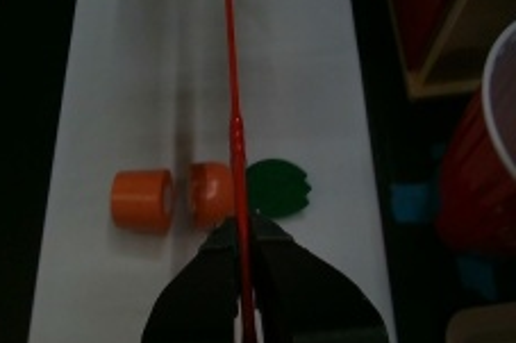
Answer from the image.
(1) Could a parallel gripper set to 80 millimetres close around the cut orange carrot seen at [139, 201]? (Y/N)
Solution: Y
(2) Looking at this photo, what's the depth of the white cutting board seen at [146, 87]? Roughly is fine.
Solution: 302 millimetres
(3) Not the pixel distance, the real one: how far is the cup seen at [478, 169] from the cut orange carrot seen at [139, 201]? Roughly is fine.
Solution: 201 millimetres
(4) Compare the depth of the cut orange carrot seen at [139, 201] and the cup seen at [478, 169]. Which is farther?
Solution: the cut orange carrot
